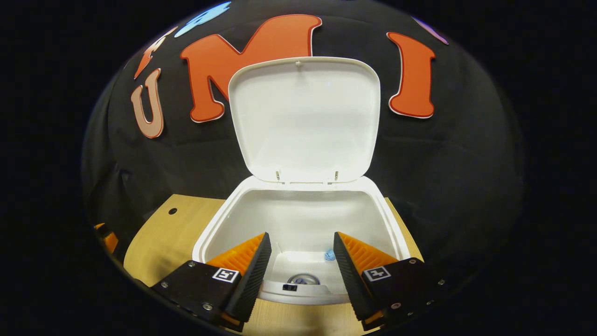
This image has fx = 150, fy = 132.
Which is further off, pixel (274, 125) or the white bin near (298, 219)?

the white bin near (298, 219)

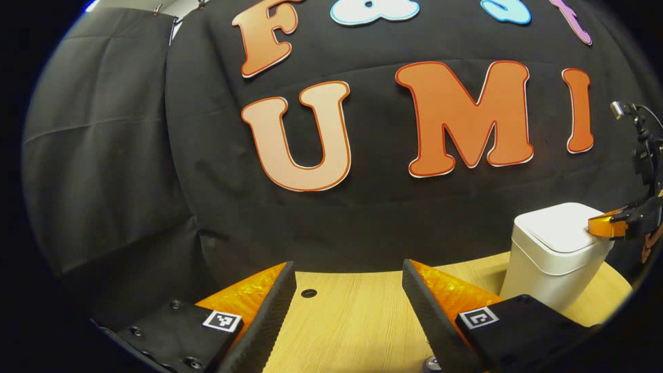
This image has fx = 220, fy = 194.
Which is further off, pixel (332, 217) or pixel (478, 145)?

pixel (332, 217)

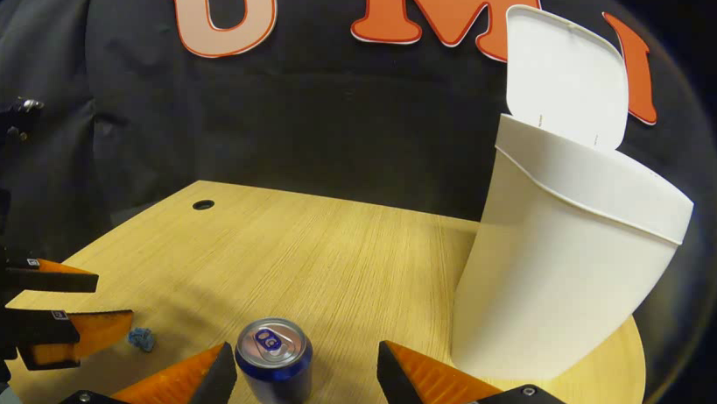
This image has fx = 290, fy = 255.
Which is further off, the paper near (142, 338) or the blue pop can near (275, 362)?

the paper

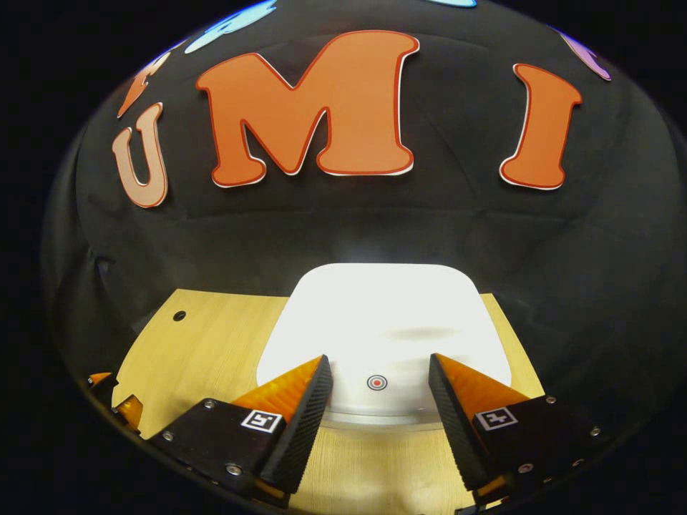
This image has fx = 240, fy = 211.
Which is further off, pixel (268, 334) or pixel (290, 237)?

pixel (268, 334)

